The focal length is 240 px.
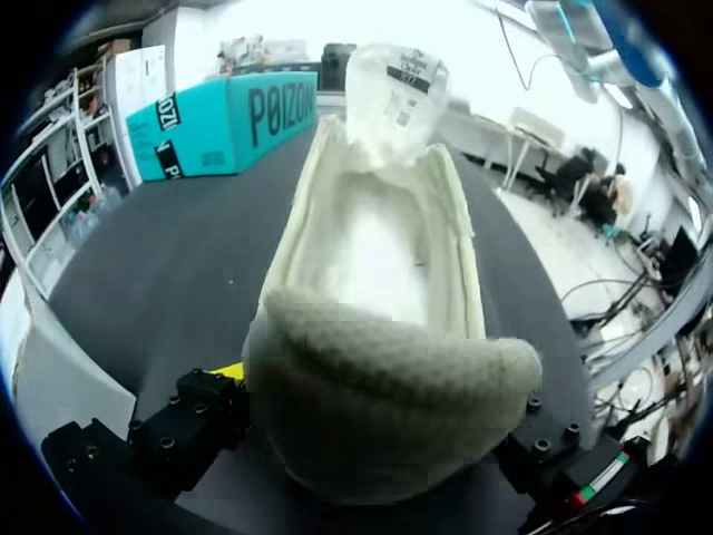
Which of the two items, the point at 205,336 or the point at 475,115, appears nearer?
the point at 205,336

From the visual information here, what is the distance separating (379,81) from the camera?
0.109 m

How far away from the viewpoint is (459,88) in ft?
6.716

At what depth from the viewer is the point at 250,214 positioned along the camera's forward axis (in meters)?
0.231

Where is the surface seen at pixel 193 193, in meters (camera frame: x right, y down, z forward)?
(-0.238, -0.117, 0.265)

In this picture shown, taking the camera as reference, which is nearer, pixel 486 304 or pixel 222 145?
pixel 486 304

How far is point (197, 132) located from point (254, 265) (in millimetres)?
263

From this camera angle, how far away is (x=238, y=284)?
6.63 inches

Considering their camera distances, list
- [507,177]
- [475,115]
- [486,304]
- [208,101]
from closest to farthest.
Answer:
[486,304]
[208,101]
[475,115]
[507,177]

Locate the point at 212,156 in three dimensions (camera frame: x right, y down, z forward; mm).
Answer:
(-222, -180, 276)

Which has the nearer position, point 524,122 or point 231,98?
point 231,98

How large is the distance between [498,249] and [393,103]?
0.633 ft

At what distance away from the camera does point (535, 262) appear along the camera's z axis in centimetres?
22.5

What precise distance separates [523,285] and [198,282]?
0.302 metres

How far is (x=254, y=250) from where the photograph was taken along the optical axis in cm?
19.5

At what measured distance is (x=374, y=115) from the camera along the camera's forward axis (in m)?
0.128

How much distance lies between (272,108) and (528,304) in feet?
1.565

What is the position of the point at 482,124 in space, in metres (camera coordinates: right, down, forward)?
(1.367, -1.640, 1.918)

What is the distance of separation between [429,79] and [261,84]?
0.327 m

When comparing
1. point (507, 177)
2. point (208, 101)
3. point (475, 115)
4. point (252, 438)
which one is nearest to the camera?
point (252, 438)

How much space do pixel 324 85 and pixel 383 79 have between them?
2638mm

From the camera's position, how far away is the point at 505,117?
2.192 metres

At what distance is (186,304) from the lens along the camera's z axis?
149mm
